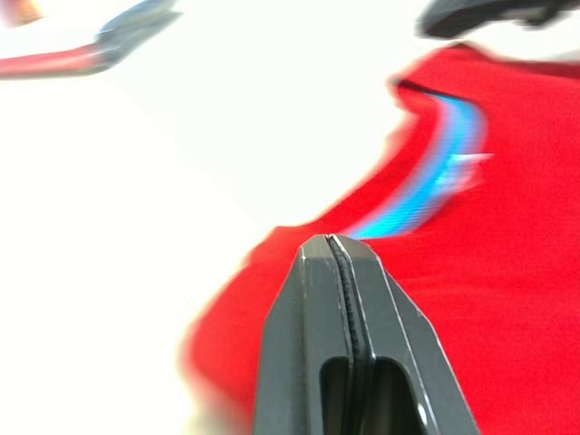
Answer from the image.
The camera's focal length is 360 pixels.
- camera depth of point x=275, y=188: 178 millimeters
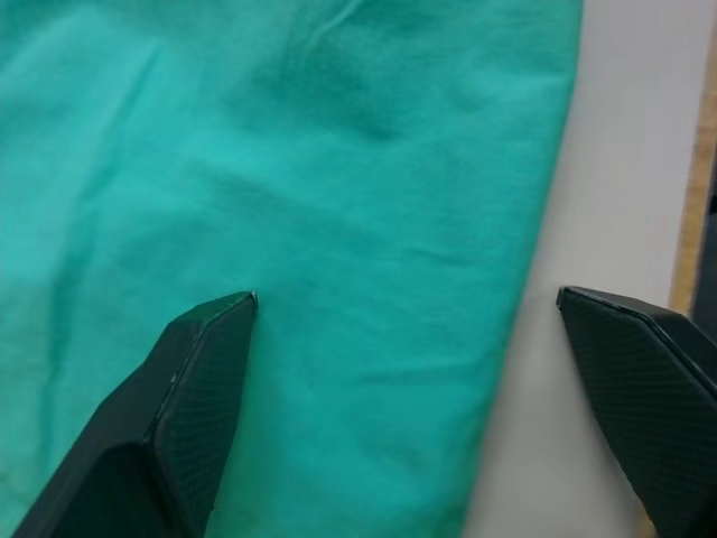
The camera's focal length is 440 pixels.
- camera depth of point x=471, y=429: 85 millimeters
